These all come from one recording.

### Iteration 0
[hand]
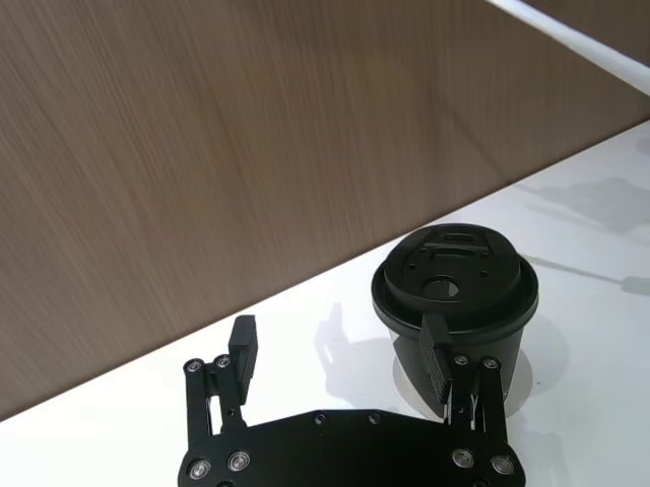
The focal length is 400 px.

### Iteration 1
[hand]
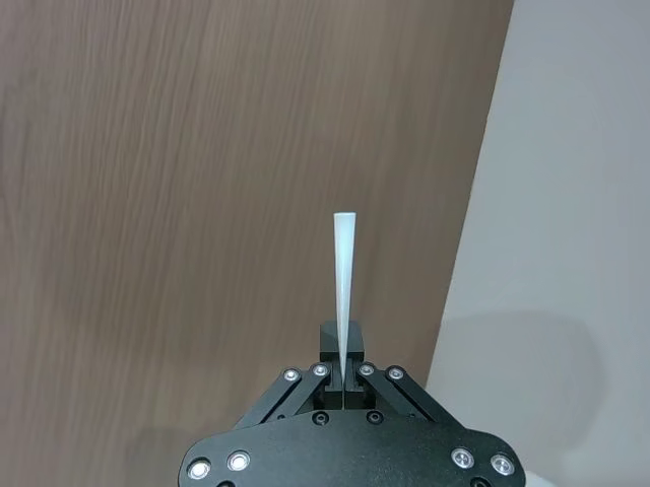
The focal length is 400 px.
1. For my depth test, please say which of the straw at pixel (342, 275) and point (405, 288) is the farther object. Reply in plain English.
Point (405, 288) is further.
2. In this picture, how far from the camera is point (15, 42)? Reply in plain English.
Close to 197 mm.
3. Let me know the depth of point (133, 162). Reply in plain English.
256 mm, roughly.
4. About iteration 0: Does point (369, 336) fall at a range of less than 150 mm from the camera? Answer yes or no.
No
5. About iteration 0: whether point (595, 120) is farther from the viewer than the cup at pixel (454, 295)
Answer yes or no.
Yes
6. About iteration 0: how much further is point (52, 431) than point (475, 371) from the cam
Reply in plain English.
164 mm, approximately.
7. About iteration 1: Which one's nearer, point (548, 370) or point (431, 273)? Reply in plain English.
Point (548, 370) is nearer the lens.
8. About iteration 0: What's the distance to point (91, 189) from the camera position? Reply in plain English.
It's about 303 mm away.
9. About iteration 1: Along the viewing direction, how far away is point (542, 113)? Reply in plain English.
About 587 mm.
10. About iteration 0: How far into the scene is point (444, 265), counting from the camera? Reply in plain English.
Looks like 212 mm.
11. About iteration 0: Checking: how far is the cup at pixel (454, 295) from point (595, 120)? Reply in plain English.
It comes to 525 mm.
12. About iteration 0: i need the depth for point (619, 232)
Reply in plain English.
Point (619, 232) sits about 387 mm away.
